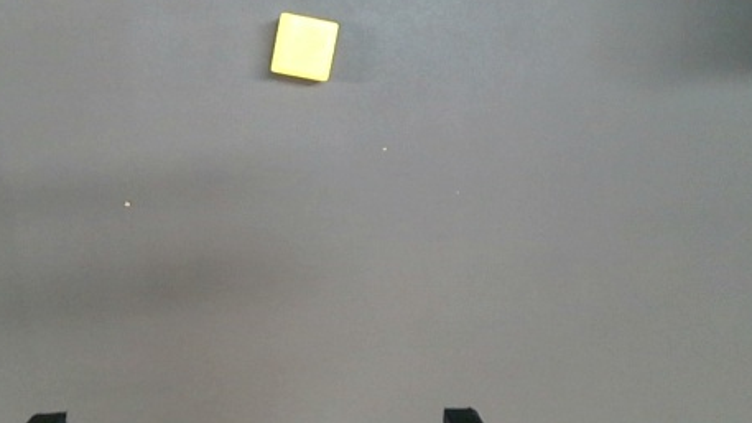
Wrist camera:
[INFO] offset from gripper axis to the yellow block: right: 19 mm and up: 132 mm
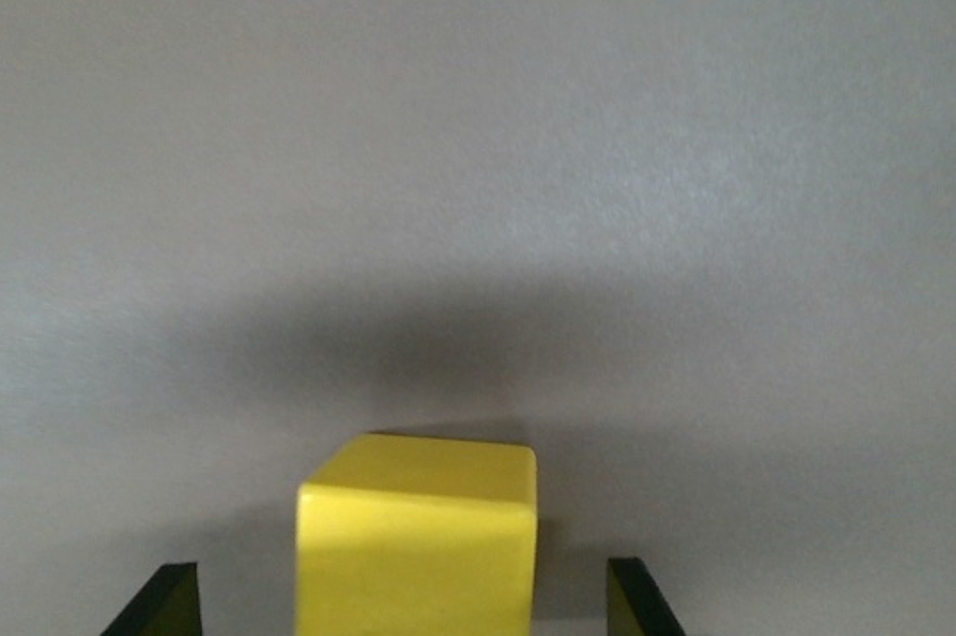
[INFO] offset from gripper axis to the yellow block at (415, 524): right: 3 mm and up: 19 mm
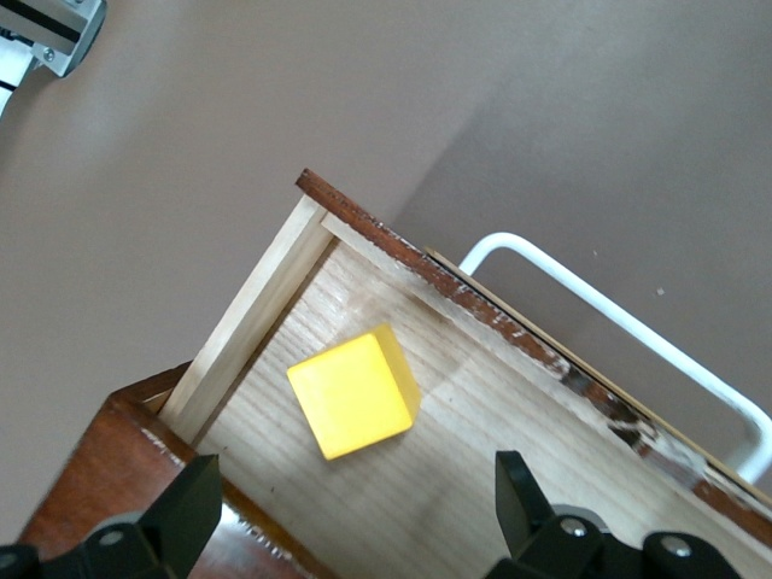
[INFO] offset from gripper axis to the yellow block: left: 3 mm and up: 7 mm
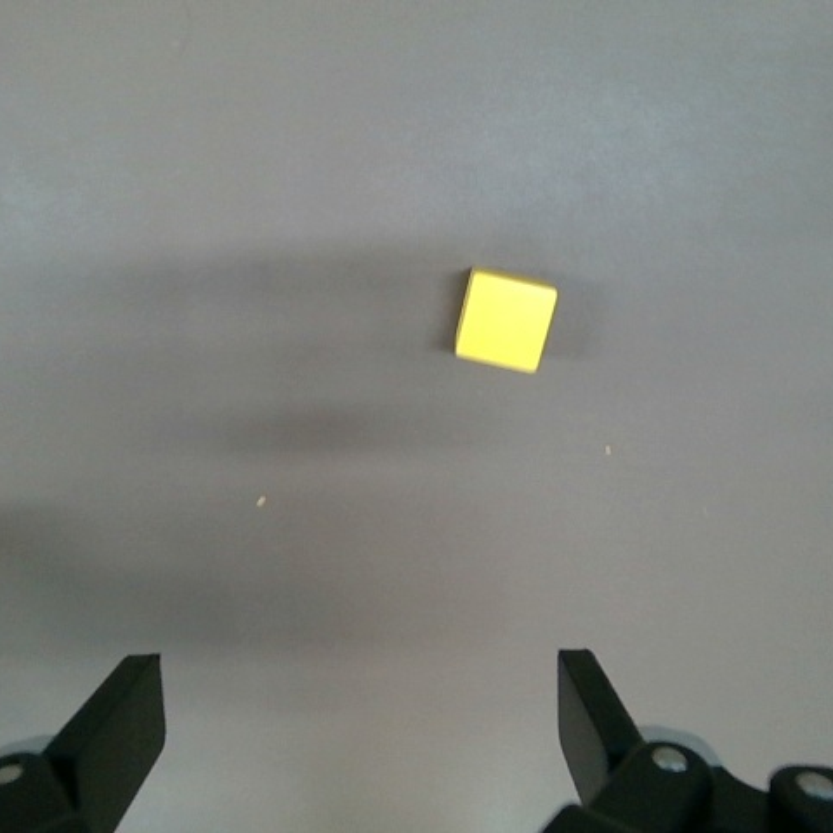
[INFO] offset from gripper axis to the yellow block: right: 72 mm and up: 97 mm
